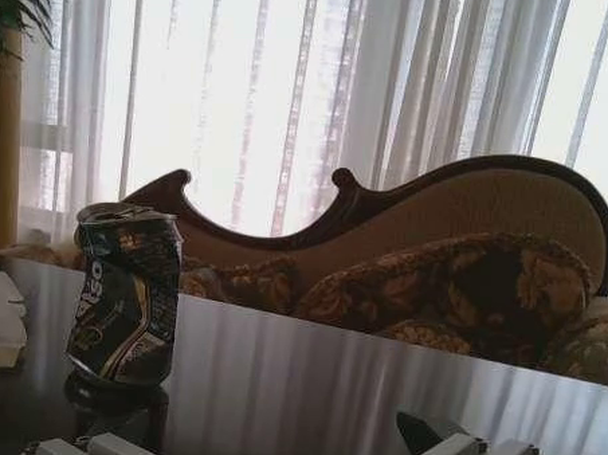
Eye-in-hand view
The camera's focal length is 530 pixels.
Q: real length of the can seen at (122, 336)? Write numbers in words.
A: Four inches.
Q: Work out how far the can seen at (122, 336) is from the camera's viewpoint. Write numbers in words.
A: Eleven inches.
